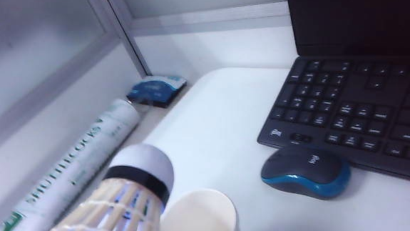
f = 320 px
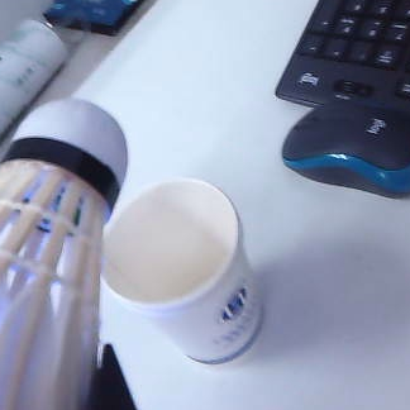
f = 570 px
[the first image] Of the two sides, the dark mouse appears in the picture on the right.
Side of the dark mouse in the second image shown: right.
